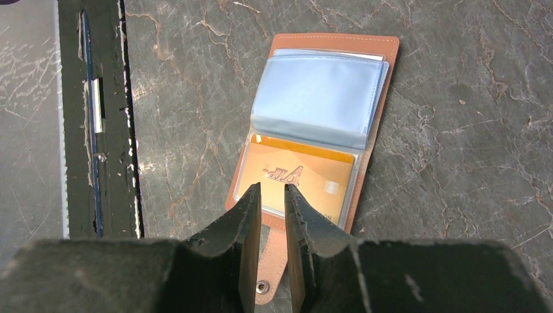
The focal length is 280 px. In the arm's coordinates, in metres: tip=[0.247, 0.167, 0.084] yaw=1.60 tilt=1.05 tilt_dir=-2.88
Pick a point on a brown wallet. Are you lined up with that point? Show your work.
Brown wallet: pixel (338, 42)
Spot straight below the gripper: (311, 189)
Gap right in the image ≈ 0.026 m
Gap up in the image ≈ 0.111 m
Image right, in the arm's axes = (cos(yaw), sin(yaw)) = (cos(1.60), sin(1.60)) = (-0.029, 1.000)
Image up, in the arm's axes = (-sin(yaw), cos(yaw)) = (-1.000, -0.029)
Move = gap right · image right + gap up · image up = 0.026 · (-0.029, 1.000) + 0.111 · (-1.000, -0.029) = (-0.112, 0.023) m
Goal = tip + move = (0.247, 0.167) + (-0.112, 0.023) = (0.135, 0.190) m
Distance to move = √((-0.112)² + 0.023²) = 0.114 m
Lined up (within 0.02 m)? 0.114 ≥ 0.02, so no
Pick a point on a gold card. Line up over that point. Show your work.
Gold card: pixel (283, 161)
Spot straight below the gripper: (311, 189)
Gap right in the image ≈ -0.019 m
Gap up in the image ≈ 0.023 m
Image right, in the arm's axes = (cos(yaw), sin(yaw)) = (cos(1.60), sin(1.60)) = (-0.029, 1.000)
Image up, in the arm's axes = (-sin(yaw), cos(yaw)) = (-1.000, -0.029)
Move = gap right · image right + gap up · image up = -0.019 · (-0.029, 1.000) + 0.023 · (-1.000, -0.029) = (-0.022, -0.020) m
Goal = tip + move = (0.247, 0.167) + (-0.022, -0.020) = (0.225, 0.147) m
Distance to move = √((-0.022)² + (-0.020)²) = 0.030 m
Lined up to begin with (within 0.02 m)? 0.030 ≥ 0.02, so no
